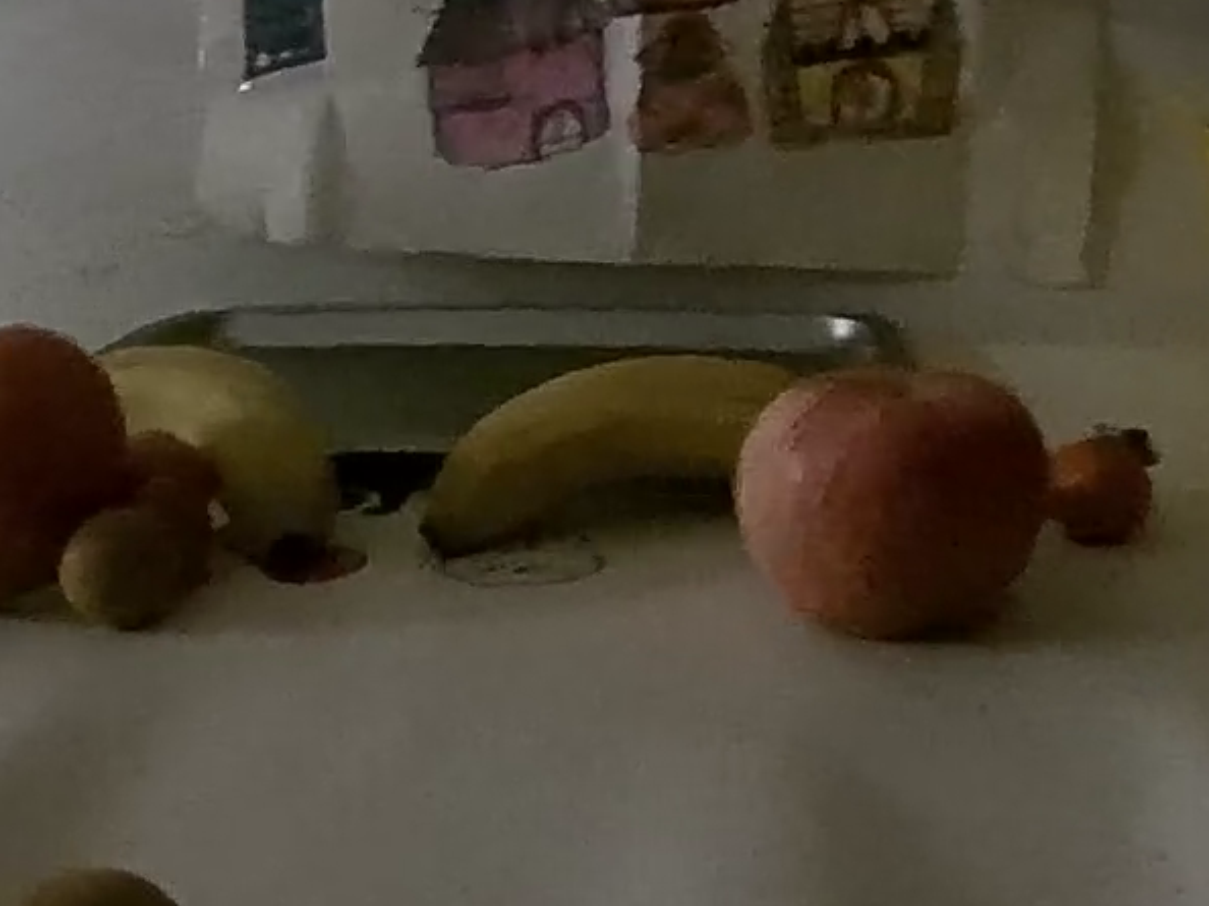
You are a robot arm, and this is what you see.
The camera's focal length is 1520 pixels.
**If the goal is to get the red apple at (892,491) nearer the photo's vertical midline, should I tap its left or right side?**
right

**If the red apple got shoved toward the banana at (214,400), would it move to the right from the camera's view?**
no

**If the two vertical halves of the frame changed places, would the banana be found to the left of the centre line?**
no

